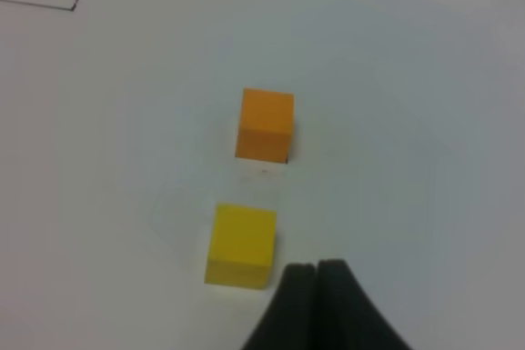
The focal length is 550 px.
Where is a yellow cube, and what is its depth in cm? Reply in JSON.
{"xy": [239, 261], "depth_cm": 35.2}
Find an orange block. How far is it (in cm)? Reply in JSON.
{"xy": [266, 126], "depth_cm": 41.6}
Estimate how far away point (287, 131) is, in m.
0.419
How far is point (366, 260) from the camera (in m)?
0.410
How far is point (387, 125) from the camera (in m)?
0.500
